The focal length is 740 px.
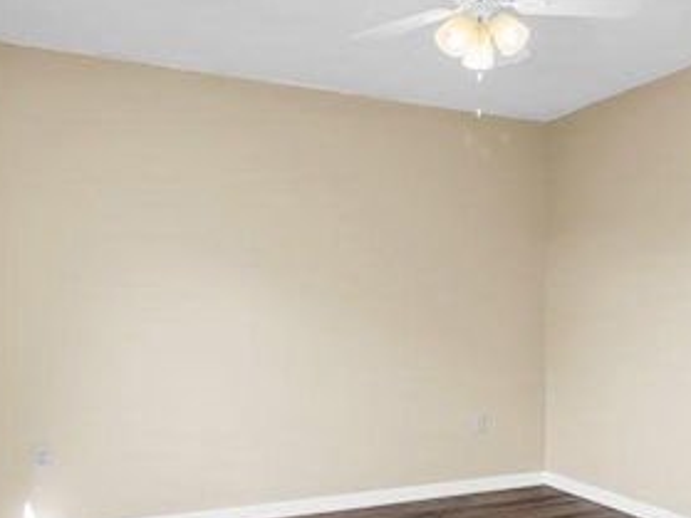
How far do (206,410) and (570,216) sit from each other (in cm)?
261

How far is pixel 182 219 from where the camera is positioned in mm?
4338

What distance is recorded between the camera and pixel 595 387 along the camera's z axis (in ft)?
14.9

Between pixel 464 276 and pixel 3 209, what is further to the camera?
pixel 464 276

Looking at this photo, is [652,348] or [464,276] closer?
[652,348]

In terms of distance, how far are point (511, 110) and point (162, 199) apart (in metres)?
2.25

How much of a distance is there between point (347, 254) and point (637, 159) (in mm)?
1845

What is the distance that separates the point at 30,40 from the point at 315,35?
4.66 ft

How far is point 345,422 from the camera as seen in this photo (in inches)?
179

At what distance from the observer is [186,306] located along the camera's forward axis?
431 cm

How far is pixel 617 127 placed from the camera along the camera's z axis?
4471 millimetres

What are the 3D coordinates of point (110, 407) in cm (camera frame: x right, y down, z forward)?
(-120, 80, 416)

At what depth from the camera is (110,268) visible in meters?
4.23

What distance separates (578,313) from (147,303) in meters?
2.64

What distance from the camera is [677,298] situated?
154 inches

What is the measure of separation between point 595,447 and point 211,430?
2357mm

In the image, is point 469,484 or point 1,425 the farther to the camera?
point 469,484

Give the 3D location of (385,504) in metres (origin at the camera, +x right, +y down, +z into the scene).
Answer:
(0.26, 1.54, 4.56)

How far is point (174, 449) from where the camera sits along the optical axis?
4.24 m

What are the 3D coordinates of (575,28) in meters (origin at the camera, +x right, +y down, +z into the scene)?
(1.10, -1.08, 3.46)

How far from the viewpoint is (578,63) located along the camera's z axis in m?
3.91
